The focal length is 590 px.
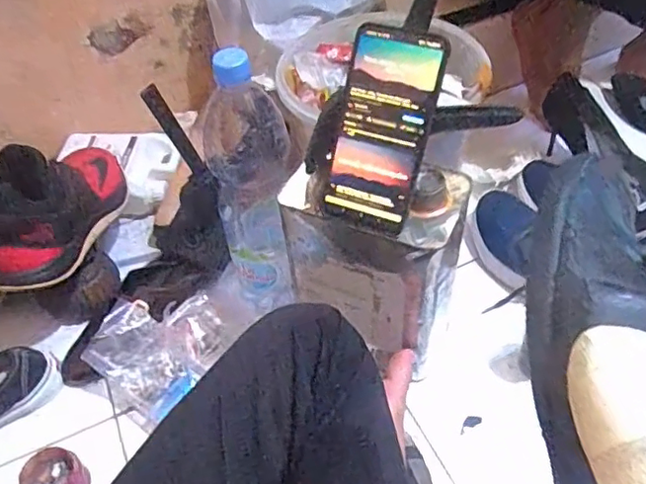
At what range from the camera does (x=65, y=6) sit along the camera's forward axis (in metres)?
0.77

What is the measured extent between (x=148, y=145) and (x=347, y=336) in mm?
525

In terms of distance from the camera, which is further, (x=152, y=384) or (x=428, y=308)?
(x=152, y=384)

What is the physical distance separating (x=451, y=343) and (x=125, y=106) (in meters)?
0.58

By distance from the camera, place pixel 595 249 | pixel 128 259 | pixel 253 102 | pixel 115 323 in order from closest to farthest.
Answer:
1. pixel 595 249
2. pixel 253 102
3. pixel 115 323
4. pixel 128 259

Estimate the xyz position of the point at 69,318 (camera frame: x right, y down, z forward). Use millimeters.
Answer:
(-319, 96, 741)

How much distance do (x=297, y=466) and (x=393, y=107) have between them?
0.30 metres

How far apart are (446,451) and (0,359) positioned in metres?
0.50

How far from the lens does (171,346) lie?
66.9 cm

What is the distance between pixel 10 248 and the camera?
0.61 meters

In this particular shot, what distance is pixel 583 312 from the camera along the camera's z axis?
0.17 metres

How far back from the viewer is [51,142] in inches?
34.73

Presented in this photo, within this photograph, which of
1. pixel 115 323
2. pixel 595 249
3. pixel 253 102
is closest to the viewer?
pixel 595 249

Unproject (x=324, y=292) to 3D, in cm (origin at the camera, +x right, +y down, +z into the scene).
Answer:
(0.2, 5.3, 61.1)

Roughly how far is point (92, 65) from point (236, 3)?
22.3 cm

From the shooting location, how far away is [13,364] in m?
0.65

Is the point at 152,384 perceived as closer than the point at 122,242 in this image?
Yes

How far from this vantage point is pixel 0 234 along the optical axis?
601 mm

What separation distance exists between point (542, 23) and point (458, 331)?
0.57m

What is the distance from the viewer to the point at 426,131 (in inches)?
19.28

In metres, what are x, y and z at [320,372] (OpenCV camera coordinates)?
(-0.002, 0.104, 0.468)

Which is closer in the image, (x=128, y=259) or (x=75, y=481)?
(x=75, y=481)

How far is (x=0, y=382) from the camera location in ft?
2.13
